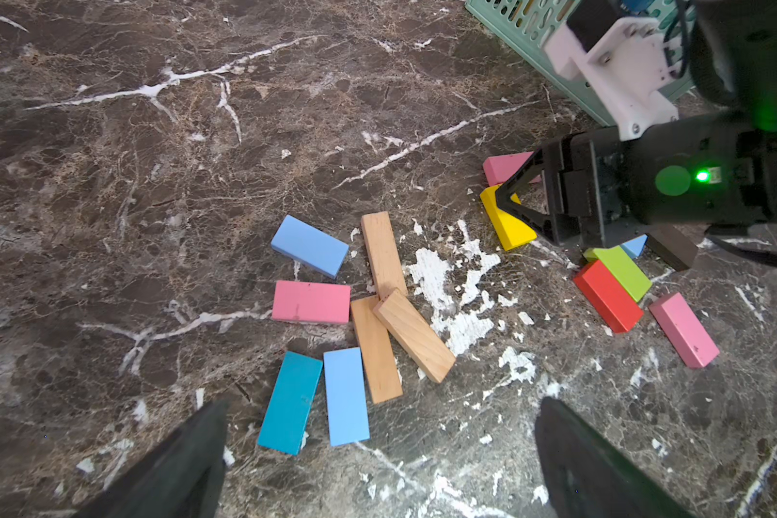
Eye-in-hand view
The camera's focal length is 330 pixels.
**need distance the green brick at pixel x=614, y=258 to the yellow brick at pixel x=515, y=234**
4.2 in

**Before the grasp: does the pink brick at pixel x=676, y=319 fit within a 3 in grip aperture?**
yes

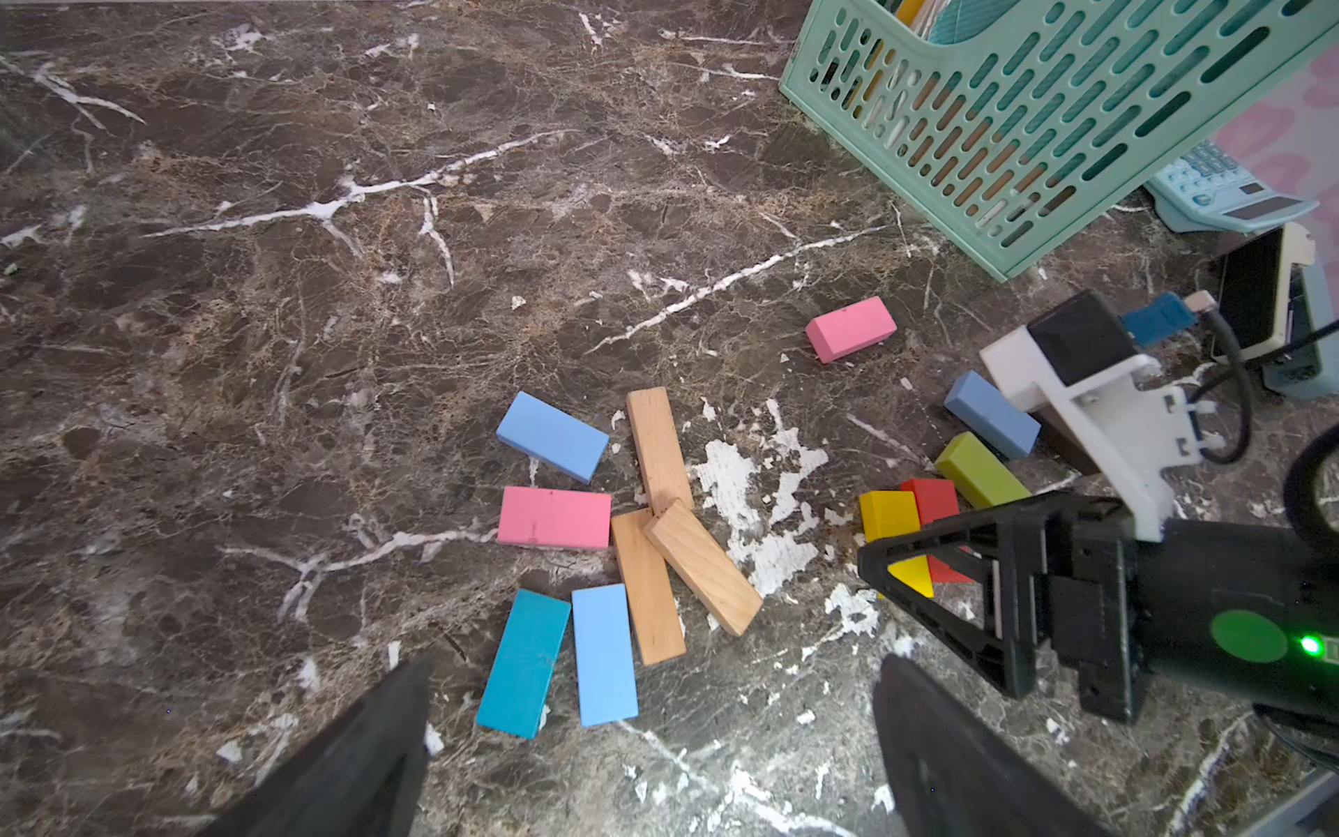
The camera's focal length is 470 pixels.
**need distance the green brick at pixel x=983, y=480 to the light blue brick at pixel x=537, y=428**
11.5 in

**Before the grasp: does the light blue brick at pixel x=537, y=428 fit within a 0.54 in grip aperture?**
no

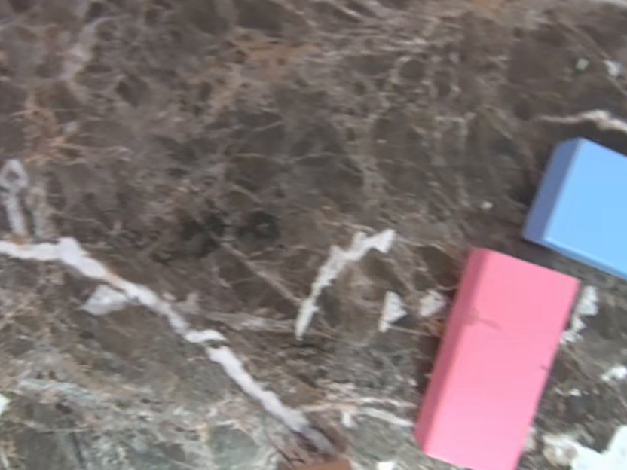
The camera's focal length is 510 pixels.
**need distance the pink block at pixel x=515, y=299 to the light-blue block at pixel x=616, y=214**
1.4 in

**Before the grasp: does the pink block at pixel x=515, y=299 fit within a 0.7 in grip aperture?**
no

